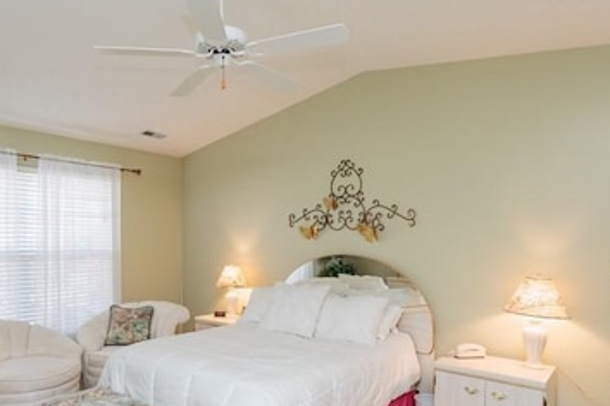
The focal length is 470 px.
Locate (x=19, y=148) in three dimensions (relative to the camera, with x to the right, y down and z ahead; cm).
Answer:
(-262, -50, 405)

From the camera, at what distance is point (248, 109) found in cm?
463

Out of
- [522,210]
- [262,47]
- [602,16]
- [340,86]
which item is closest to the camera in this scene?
[262,47]

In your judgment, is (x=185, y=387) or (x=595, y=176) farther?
(x=595, y=176)

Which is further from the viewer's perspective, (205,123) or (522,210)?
(205,123)

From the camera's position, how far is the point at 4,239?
384 cm

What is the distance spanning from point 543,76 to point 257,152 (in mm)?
2532

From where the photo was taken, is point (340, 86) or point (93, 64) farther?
point (340, 86)

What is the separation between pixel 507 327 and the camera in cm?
357

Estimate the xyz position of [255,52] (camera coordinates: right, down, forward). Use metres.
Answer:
(-0.25, -0.71, 2.34)

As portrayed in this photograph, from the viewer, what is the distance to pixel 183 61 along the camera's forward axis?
11.1 feet

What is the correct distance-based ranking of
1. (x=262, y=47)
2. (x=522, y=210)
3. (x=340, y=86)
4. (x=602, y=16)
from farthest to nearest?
(x=340, y=86)
(x=522, y=210)
(x=602, y=16)
(x=262, y=47)

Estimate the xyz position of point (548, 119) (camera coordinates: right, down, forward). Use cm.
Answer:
(160, -53, 354)

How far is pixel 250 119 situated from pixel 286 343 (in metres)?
2.47

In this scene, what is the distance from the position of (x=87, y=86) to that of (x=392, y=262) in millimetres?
2817

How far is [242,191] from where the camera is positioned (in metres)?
5.06

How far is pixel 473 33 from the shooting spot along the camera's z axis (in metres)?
3.29

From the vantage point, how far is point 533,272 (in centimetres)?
350

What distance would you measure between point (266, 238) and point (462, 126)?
2074mm

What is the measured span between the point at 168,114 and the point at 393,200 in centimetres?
217

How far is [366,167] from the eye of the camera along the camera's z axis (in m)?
4.26

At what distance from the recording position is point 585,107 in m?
3.43

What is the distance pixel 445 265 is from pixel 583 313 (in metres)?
0.92
